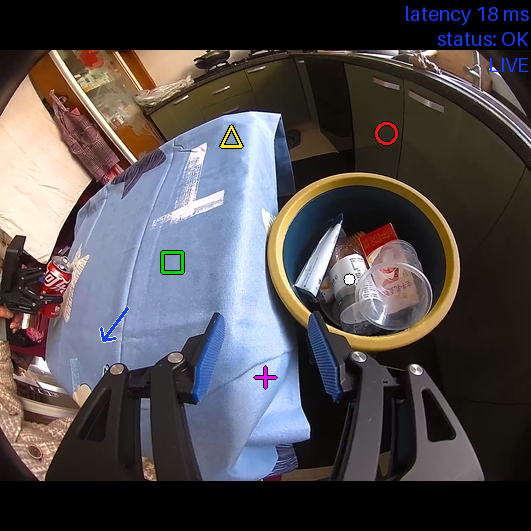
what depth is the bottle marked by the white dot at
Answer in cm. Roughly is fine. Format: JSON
{"answer_cm": 22}
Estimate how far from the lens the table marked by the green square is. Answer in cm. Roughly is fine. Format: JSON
{"answer_cm": 21}
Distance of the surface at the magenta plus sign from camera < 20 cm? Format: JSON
{"answer": true}
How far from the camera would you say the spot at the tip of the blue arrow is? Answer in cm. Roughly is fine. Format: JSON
{"answer_cm": 19}
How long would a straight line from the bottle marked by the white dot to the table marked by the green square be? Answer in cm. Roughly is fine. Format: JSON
{"answer_cm": 20}
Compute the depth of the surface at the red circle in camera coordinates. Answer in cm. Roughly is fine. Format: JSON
{"answer_cm": 51}
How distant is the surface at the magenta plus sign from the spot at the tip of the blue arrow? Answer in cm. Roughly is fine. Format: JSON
{"answer_cm": 22}
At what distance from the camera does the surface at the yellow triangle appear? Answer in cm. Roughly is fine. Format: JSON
{"answer_cm": 30}
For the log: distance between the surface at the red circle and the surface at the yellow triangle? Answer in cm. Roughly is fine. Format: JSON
{"answer_cm": 58}
